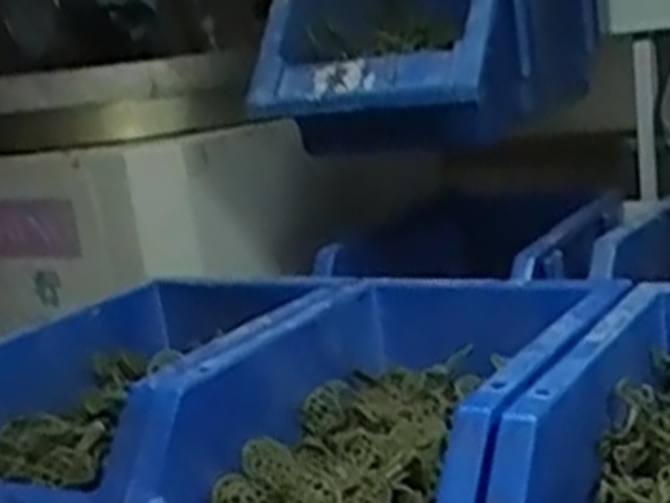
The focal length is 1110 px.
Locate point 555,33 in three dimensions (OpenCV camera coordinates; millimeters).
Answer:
(107, -105, 537)

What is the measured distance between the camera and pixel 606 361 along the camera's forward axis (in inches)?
13.65

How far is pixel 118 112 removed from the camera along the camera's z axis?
0.611 metres

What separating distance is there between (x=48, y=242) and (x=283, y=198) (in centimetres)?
14.0

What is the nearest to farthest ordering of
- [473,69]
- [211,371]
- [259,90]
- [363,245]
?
[211,371] < [473,69] < [259,90] < [363,245]

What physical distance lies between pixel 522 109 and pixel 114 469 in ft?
0.826

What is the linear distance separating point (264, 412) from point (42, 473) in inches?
3.28

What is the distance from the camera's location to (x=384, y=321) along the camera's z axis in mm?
479

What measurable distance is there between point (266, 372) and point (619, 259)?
0.174 m

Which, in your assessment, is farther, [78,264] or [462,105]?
[78,264]

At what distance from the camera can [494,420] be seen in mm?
306

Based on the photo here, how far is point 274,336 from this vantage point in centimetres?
42.1

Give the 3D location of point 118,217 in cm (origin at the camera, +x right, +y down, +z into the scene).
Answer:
(-11.2, -1.7, 58.9)

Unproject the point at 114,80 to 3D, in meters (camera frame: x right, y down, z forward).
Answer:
(-0.114, -0.088, 0.593)

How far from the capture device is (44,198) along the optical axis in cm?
60.4

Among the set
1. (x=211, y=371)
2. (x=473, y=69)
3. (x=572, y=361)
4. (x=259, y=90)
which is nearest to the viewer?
(x=572, y=361)

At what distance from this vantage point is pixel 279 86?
53.2cm

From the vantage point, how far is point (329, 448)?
404 mm

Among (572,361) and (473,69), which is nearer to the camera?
(572,361)

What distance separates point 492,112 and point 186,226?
187mm

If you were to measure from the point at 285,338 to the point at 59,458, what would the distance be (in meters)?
0.094

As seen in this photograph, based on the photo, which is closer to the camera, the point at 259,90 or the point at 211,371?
the point at 211,371

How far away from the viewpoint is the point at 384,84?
49.7 centimetres
